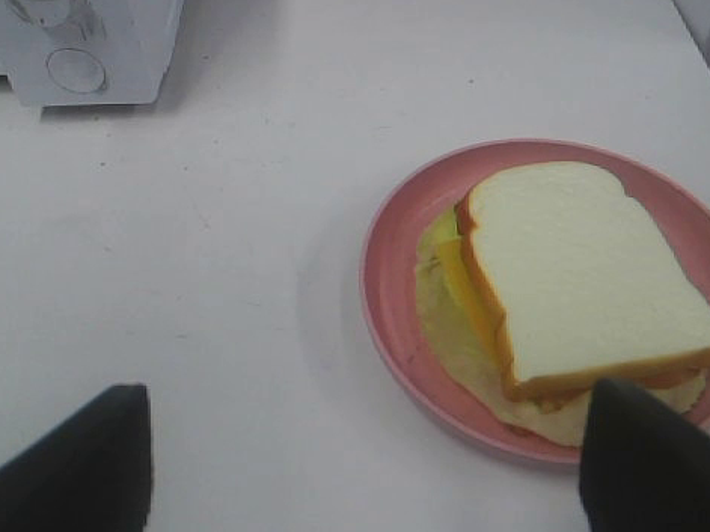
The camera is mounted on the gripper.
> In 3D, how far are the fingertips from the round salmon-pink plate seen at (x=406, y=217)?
Approximately 32.3 centimetres.
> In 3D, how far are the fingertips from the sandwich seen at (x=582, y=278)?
Approximately 27.1 centimetres.
